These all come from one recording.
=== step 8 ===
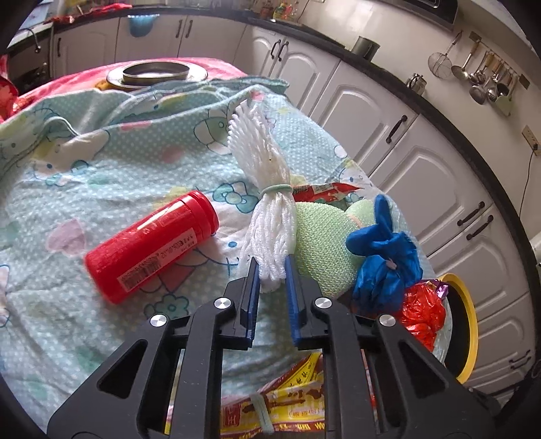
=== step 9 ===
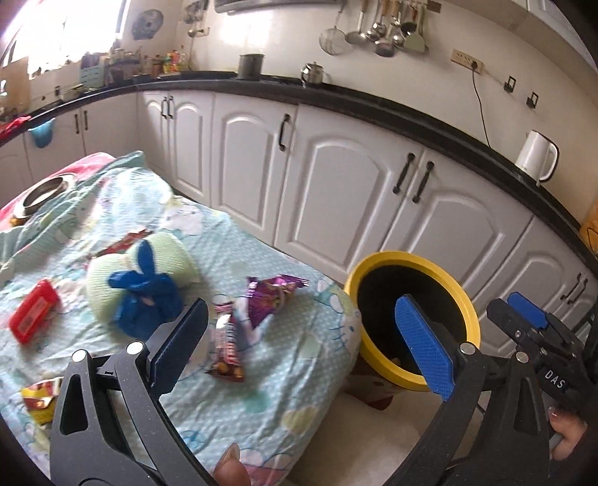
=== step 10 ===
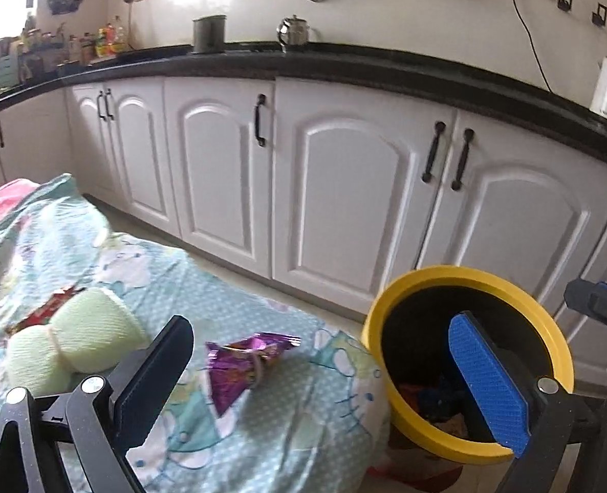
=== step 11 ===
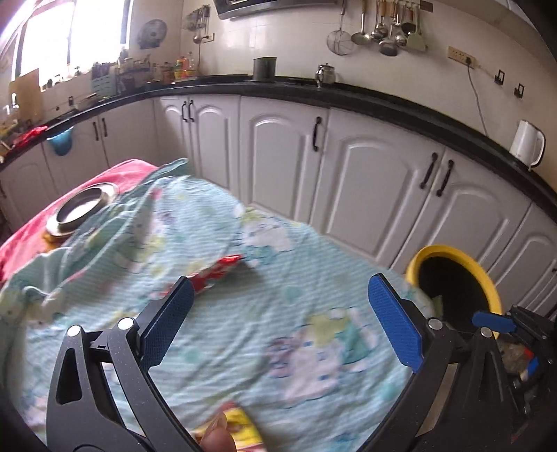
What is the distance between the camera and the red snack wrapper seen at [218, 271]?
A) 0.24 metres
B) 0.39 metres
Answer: A) 0.24 metres
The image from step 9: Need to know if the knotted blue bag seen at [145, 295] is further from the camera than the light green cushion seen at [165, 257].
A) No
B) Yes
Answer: A) No
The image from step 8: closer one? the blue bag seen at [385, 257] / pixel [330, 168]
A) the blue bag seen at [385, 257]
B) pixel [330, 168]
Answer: A) the blue bag seen at [385, 257]
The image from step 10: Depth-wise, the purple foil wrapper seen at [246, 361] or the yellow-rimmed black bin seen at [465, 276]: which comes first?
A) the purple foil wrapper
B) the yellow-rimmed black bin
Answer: A) the purple foil wrapper
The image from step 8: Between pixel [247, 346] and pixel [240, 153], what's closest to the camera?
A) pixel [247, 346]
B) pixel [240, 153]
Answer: A) pixel [247, 346]
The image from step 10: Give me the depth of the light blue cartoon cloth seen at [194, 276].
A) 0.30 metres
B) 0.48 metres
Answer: A) 0.30 metres
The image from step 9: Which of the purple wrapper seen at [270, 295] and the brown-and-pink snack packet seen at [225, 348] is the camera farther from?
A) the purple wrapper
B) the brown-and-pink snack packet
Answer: A) the purple wrapper
